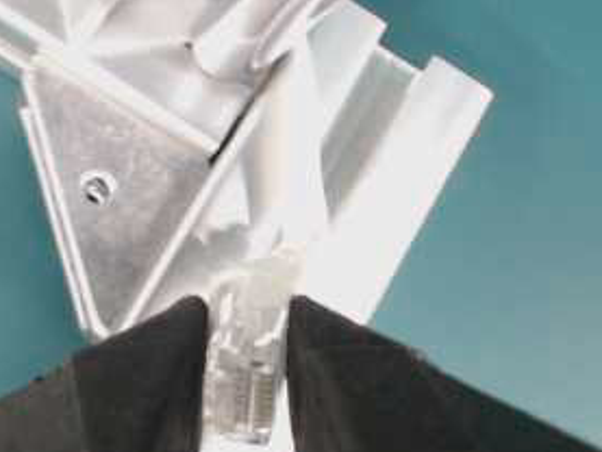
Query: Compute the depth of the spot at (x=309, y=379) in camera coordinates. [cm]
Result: 12.9 cm.
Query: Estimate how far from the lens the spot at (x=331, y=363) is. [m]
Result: 0.126 m.
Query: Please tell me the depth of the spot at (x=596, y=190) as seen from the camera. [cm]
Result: 24.1 cm.
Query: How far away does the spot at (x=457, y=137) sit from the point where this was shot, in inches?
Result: 7.9 in.
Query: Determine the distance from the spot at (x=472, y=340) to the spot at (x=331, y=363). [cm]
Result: 11.0 cm.
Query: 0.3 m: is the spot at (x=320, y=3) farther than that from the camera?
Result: No.
